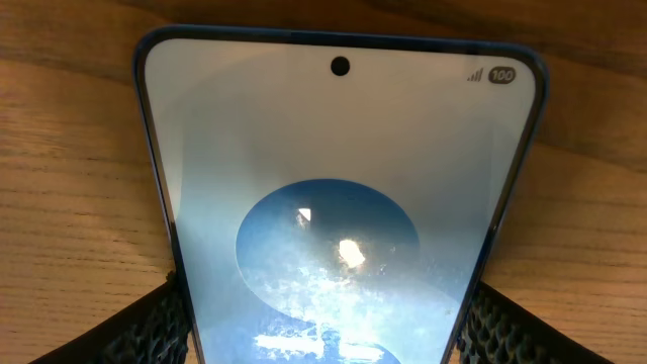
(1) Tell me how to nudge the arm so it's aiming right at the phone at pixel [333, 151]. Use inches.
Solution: Right: 0.1 inches and up: 1.9 inches
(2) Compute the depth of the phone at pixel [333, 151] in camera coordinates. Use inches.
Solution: 2.7 inches
